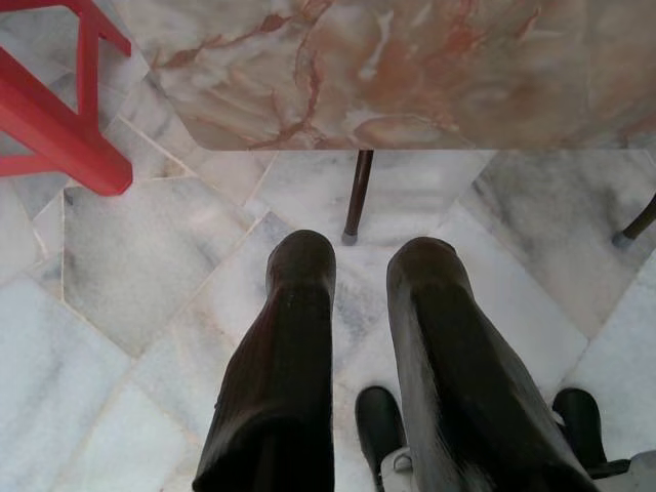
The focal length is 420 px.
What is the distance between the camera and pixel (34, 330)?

It's about 68.1 centimeters away.

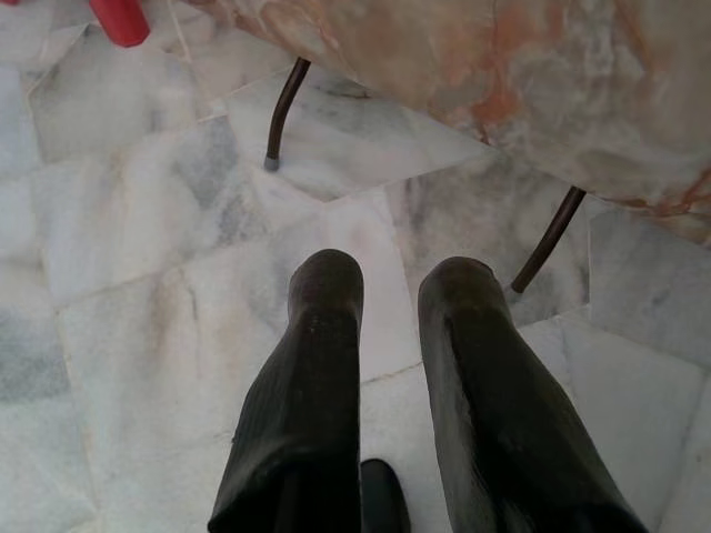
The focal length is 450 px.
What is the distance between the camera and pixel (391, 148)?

It's about 81.1 centimeters away.

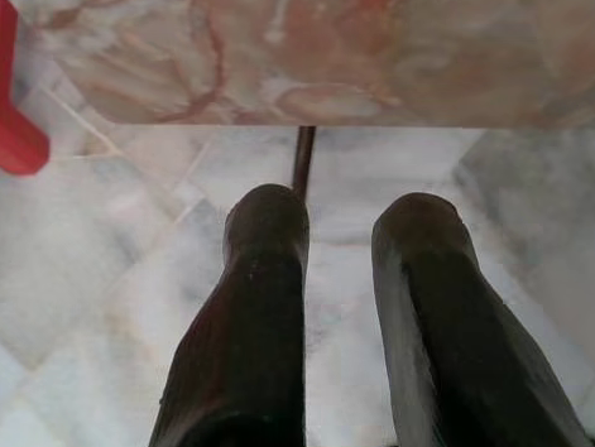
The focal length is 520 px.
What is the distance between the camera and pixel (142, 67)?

It's about 42.7 centimeters away.

